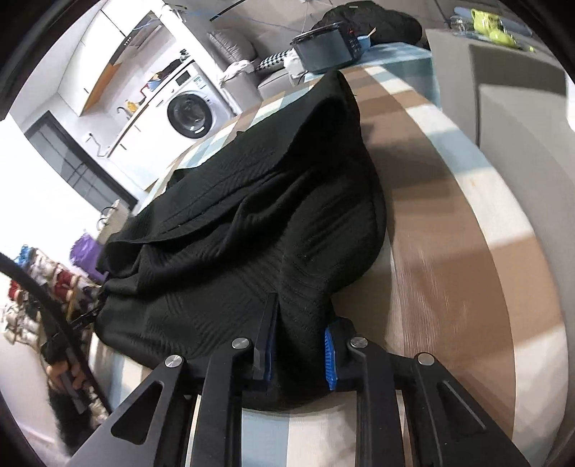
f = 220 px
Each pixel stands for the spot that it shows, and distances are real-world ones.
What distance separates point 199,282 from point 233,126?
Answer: 471mm.
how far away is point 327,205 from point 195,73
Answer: 2124mm.
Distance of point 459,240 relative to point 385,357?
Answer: 93mm.
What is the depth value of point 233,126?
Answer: 487mm.
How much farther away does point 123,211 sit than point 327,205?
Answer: 1174mm.
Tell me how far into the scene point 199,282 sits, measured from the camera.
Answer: 175mm.
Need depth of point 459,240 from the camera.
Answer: 108mm.
